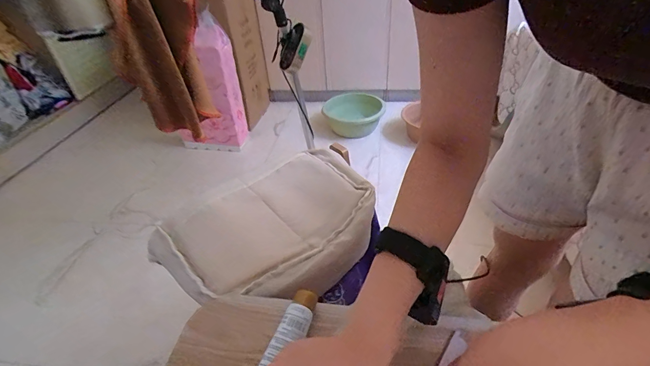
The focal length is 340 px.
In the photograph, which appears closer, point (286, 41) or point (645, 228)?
point (645, 228)

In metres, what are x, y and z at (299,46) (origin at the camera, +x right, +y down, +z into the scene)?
(-0.082, -0.446, 1.104)

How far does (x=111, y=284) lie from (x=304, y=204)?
1.45m

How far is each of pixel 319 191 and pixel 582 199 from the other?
0.40 metres

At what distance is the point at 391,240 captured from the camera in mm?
326

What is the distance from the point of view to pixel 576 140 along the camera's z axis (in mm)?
413

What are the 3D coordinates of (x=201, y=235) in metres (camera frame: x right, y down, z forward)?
(-0.192, 0.082, 0.525)

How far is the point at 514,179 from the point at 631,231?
157 millimetres

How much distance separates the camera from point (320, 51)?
6.610ft

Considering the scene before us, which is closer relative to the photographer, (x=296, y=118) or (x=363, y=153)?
(x=363, y=153)

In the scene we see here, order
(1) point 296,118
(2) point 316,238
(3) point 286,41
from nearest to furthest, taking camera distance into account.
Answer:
1. (2) point 316,238
2. (3) point 286,41
3. (1) point 296,118

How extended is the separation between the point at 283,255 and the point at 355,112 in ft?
5.79

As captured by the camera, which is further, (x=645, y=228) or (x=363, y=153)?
(x=363, y=153)

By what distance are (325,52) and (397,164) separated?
831mm

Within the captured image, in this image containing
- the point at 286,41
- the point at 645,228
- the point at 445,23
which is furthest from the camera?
the point at 286,41

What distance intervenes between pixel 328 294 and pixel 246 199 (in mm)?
209

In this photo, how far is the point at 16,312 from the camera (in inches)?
53.72

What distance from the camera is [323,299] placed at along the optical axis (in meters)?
0.55

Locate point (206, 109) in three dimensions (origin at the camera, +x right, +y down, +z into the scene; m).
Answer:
(-0.370, -0.229, 1.058)

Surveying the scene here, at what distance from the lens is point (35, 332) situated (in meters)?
1.30

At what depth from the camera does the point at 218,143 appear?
2068 millimetres

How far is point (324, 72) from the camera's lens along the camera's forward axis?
2.06 meters

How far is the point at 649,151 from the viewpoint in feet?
1.11
